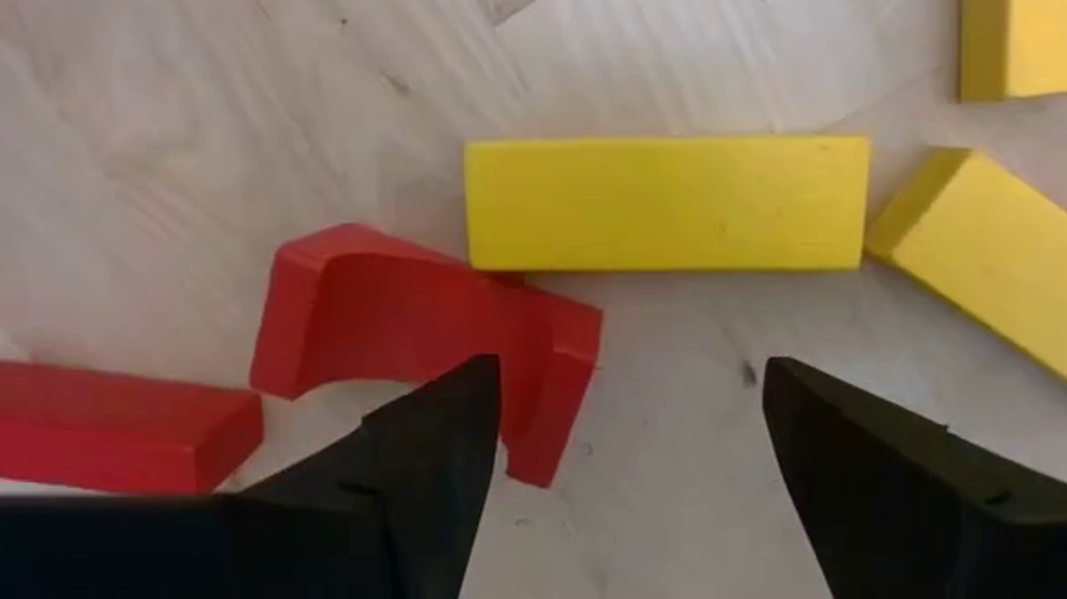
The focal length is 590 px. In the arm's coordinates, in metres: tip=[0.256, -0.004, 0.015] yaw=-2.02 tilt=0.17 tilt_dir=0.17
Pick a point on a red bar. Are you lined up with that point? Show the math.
Red bar: at (119, 426)
Going straight down, the gripper lands at: (643, 334)
Offset right in the picture ~ -0.110 m
Offset up in the picture ~ -0.016 m
Picture right, in the arm's axes = (cos(yaw), sin(yaw)) = (cos(-2.02), sin(-2.02)) = (-0.434, -0.901)
Picture up, in the arm's axes = (-sin(yaw), cos(yaw)) = (0.901, -0.434)
Move = offset right * picture right + offset up * picture up = -0.110 * (-0.434, -0.901) + (-0.016) * (0.901, -0.434) = (0.033, 0.106) m
New position = tip + move = (0.256, -0.004) + (0.033, 0.106) = (0.289, 0.102) m
Length of the move = sqrt(0.033**2 + 0.106**2) = 0.111 m
Lined up (within 0.02 m)? 0.111 >= 0.02, so no
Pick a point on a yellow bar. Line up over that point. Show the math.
Yellow bar: at (665, 204)
Going straight down, the gripper lands at: (643, 334)
Offset right in the picture ~ 0.003 m
Offset up in the picture ~ 0.030 m
Picture right, in the arm's axes = (cos(yaw), sin(yaw)) = (cos(-2.02), sin(-2.02)) = (-0.434, -0.901)
Picture up, in the arm's axes = (-sin(yaw), cos(yaw)) = (0.901, -0.434)
Move = offset right * picture right + offset up * picture up = 0.003 * (-0.434, -0.901) + 0.030 * (0.901, -0.434) = (0.026, -0.016) m
New position = tip + move = (0.256, -0.004) + (0.026, -0.016) = (0.282, -0.020) m
Length of the move = sqrt(0.026**2 + (-0.016)**2) = 0.031 m
Lined up before the move (within 0.02 m)? 0.031 >= 0.02, so no
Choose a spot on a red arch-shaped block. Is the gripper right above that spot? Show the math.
Red arch-shaped block: at (425, 337)
Going straight down, the gripper lands at: (643, 334)
Offset right in the picture ~ -0.045 m
Offset up in the picture ~ 0.003 m
Picture right, in the arm's axes = (cos(yaw), sin(yaw)) = (cos(-2.02), sin(-2.02)) = (-0.434, -0.901)
Picture up, in the arm's axes = (-sin(yaw), cos(yaw)) = (0.901, -0.434)
Move = offset right * picture right + offset up * picture up = -0.045 * (-0.434, -0.901) + 0.003 * (0.901, -0.434) = (0.022, 0.039) m
New position = tip + move = (0.256, -0.004) + (0.022, 0.039) = (0.278, 0.035) m
Length of the move = sqrt(0.022**2 + 0.039**2) = 0.045 m
Lined up (within 0.02 m)? 0.045 >= 0.02, so no
